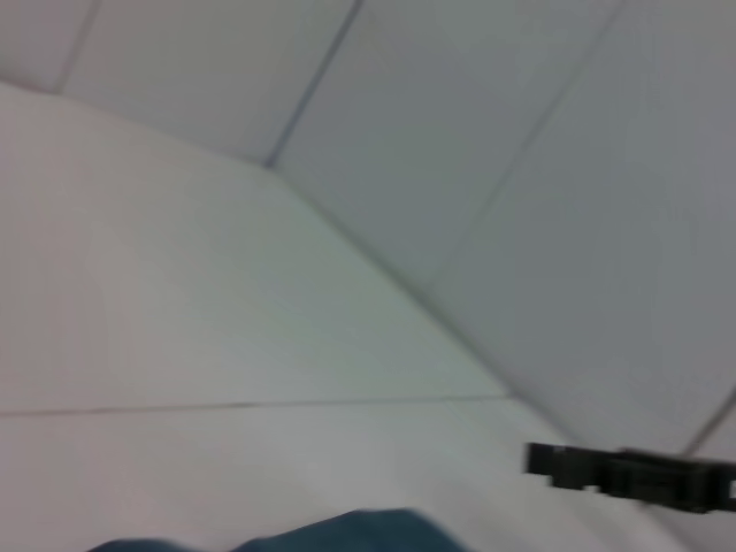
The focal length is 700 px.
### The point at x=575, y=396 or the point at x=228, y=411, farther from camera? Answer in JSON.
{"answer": "point at x=575, y=396"}

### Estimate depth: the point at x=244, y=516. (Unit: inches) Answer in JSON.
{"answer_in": 15.9}

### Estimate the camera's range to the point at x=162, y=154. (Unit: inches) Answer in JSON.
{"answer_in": 36.7}

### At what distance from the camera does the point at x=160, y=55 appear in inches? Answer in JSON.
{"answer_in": 37.8}

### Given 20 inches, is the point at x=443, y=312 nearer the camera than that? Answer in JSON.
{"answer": false}

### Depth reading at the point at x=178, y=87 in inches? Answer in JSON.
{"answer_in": 39.6}

